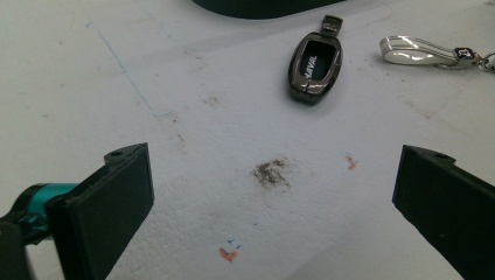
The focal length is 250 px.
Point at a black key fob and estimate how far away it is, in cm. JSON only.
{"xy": [316, 57], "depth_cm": 22.4}
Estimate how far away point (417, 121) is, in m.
0.20
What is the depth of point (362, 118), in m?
0.20
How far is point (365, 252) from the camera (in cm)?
13.6
